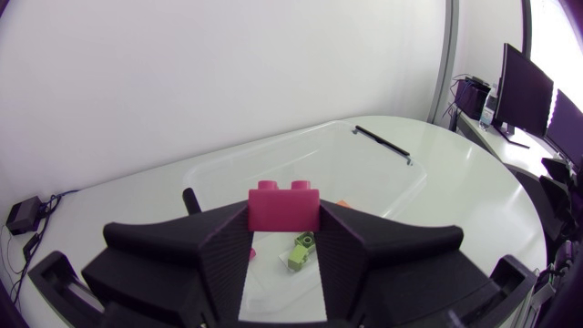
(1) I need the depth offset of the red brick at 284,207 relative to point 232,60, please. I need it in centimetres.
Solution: -41
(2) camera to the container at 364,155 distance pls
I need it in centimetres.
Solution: 33
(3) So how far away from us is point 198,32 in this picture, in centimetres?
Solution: 42
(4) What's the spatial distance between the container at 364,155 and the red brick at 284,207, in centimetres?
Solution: 27
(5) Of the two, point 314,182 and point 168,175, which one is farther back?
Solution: point 168,175
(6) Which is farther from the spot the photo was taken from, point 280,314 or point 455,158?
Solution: point 455,158
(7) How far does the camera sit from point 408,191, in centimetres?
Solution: 20
